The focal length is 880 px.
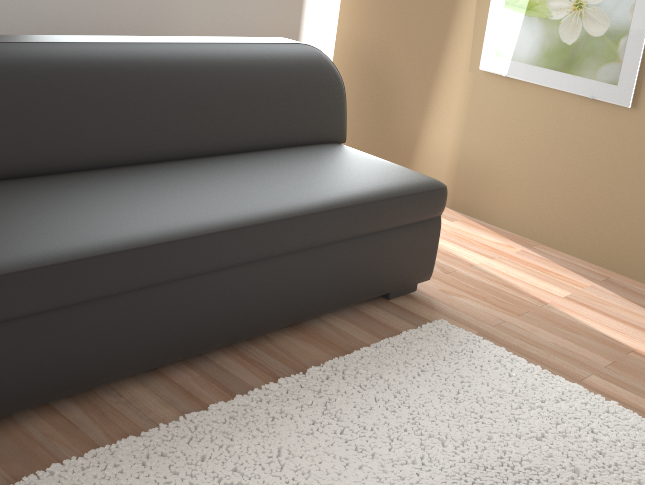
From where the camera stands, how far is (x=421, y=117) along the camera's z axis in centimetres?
461

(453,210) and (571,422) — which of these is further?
(453,210)

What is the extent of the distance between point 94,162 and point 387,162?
1151 millimetres

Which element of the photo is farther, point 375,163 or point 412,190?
point 375,163

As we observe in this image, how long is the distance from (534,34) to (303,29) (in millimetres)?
1328

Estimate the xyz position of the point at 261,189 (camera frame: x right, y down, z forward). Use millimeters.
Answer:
(-199, -173, 2869)

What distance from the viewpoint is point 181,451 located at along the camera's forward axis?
7.35 ft

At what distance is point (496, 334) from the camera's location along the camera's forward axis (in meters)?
3.19

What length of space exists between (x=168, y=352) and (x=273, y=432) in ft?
1.36

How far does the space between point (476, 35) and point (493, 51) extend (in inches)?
5.7

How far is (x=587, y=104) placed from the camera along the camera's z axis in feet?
12.9

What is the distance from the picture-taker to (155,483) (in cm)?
212

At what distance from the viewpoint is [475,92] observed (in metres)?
4.34

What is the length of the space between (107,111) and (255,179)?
0.53 meters

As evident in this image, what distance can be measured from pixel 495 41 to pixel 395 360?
2.00 meters

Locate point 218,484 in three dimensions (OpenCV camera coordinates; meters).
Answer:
(-0.25, 0.57, 2.14)

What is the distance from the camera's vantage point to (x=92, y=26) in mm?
3854

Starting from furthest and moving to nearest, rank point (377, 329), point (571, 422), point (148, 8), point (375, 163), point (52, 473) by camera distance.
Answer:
point (148, 8), point (375, 163), point (377, 329), point (571, 422), point (52, 473)

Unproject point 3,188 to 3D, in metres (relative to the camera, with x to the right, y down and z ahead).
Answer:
(-0.91, -0.16, 2.56)

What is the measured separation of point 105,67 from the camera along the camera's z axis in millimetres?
2903

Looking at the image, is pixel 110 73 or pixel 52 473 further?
pixel 110 73

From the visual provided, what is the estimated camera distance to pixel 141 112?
2.96 meters

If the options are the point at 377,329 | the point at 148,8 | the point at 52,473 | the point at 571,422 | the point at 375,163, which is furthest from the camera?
the point at 148,8
